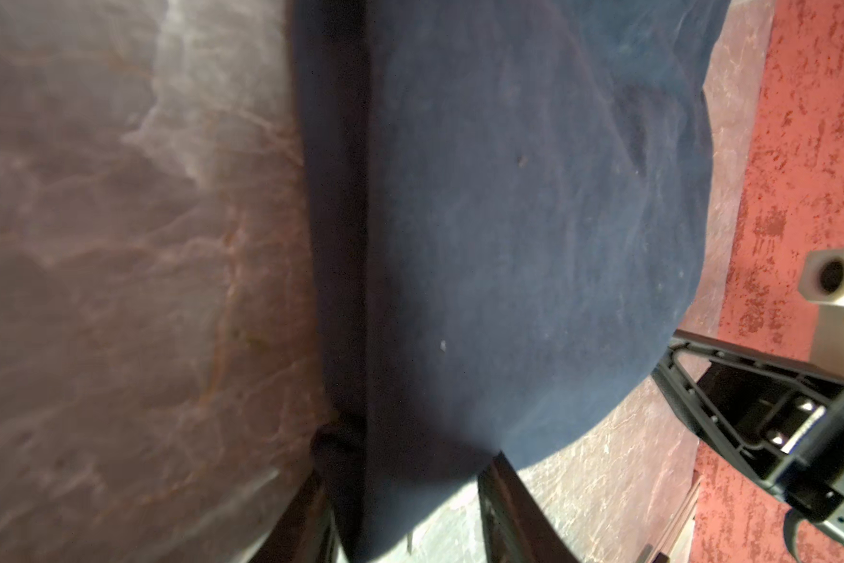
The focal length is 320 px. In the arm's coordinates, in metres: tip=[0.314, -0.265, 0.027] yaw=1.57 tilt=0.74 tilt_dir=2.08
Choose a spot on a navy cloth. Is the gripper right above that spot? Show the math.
Navy cloth: pixel (505, 123)
Where the gripper would land: (384, 431)
Offset right in the image ≈ 0.014 m
Offset up in the image ≈ 0.086 m
Image right, in the arm's axes = (cos(yaw), sin(yaw)) = (cos(1.57), sin(1.57)) = (0.001, 1.000)
Image up, in the arm's axes = (-sin(yaw), cos(yaw)) = (-1.000, 0.001)
Move = offset right × image right + offset up × image up = 0.014 × (0.001, 1.000) + 0.086 × (-1.000, 0.001) = (-0.086, 0.014) m
Goal = tip + move = (0.314, -0.265) + (-0.086, 0.014) = (0.228, -0.251) m
Length of the move = √((-0.086)² + 0.014²) = 0.087 m
Lined up (within 0.02 m)? 0.087 ≥ 0.02, so no
